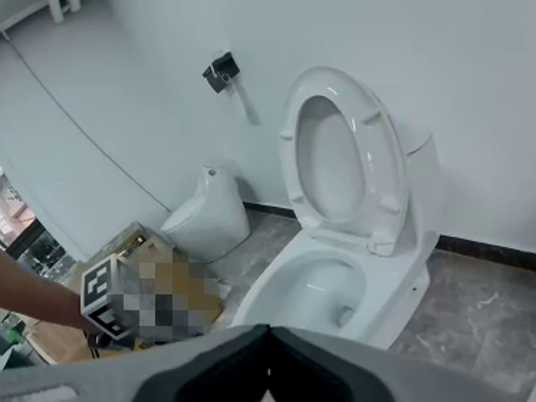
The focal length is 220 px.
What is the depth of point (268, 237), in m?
1.52
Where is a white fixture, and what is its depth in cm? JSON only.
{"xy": [209, 226], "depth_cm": 144.8}
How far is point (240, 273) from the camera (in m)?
1.36
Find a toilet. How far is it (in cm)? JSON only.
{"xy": [336, 117], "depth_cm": 45.9}
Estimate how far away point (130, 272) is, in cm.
25.5
